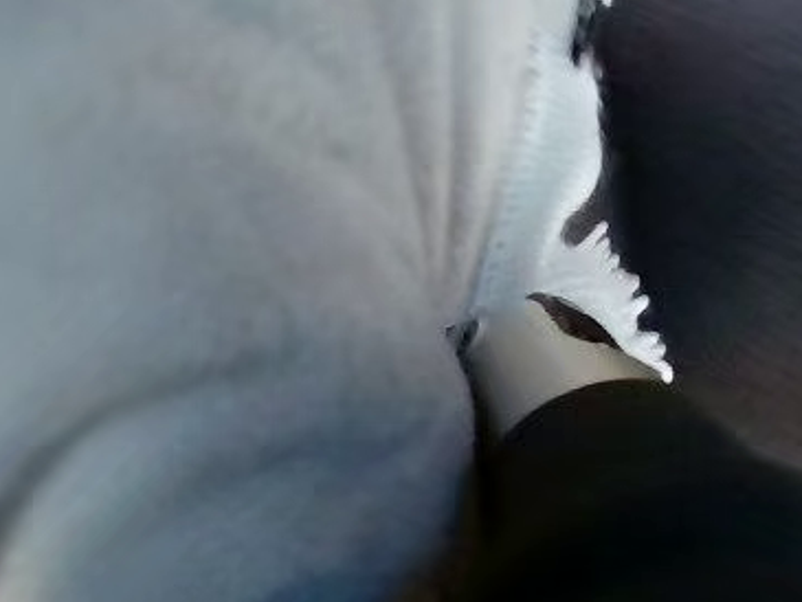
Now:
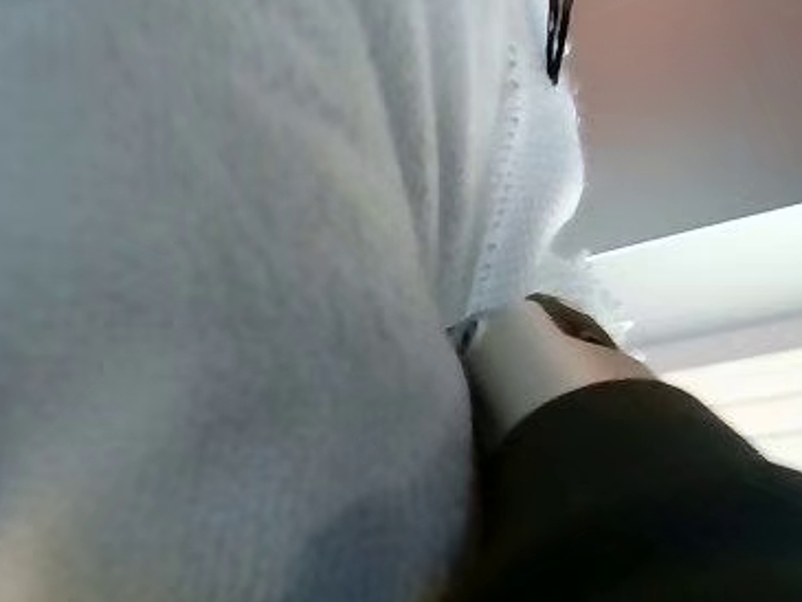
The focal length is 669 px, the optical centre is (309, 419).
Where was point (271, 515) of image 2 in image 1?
moved
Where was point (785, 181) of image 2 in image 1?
out of view
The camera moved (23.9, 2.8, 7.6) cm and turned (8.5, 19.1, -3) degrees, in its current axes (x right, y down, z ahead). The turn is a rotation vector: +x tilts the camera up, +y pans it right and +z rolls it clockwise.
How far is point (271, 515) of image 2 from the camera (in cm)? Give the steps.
Match in image 1: it moved, so can't triangulate
Depth by eye ≈ 5.8 cm
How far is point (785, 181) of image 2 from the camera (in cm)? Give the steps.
Match in image 1: out of view, so can't triangulate
Depth by eye ≈ 77.4 cm
